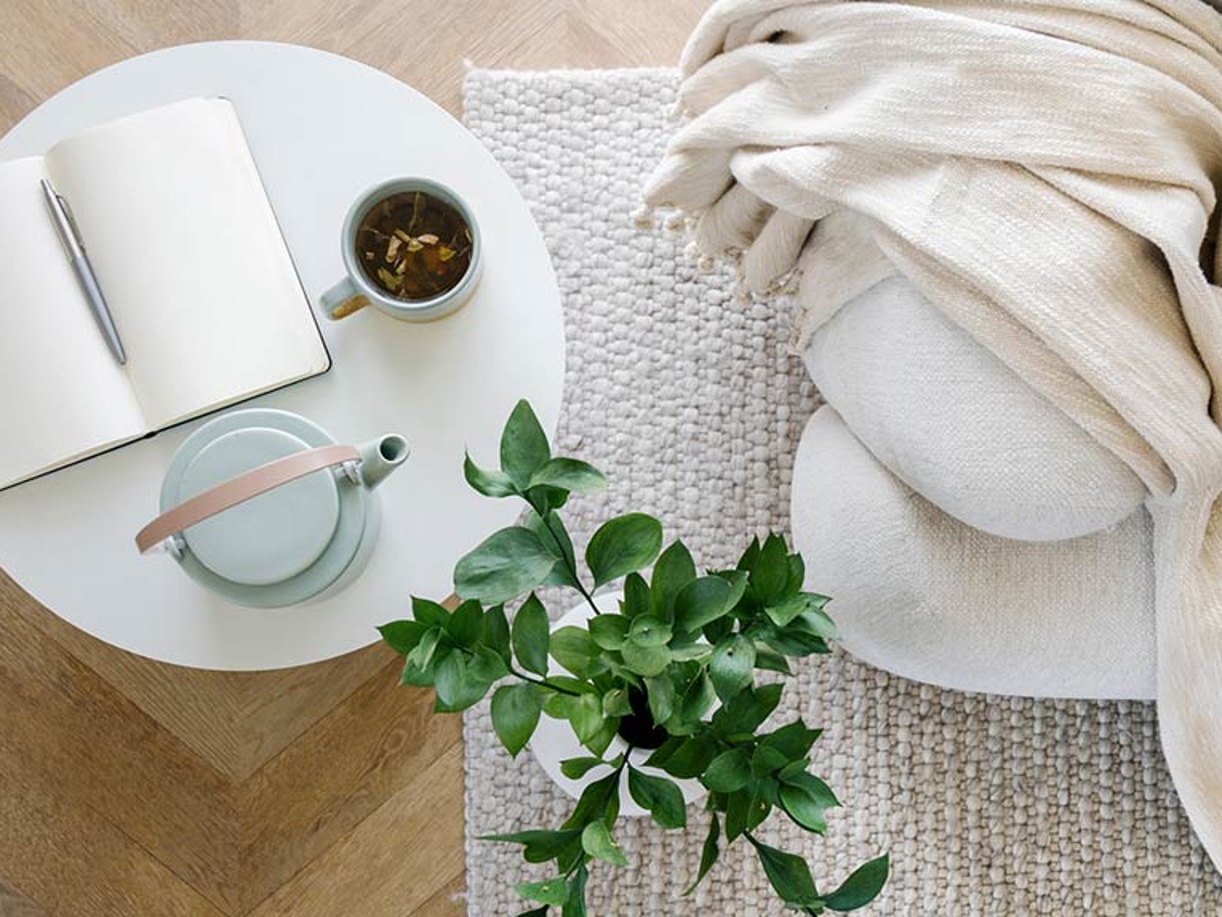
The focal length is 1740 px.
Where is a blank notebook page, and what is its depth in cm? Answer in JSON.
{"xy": [186, 256], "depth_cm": 122.3}
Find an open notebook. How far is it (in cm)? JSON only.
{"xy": [147, 276], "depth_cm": 121.9}
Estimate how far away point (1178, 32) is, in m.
1.252
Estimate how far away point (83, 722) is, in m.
1.617
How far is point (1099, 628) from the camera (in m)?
1.323
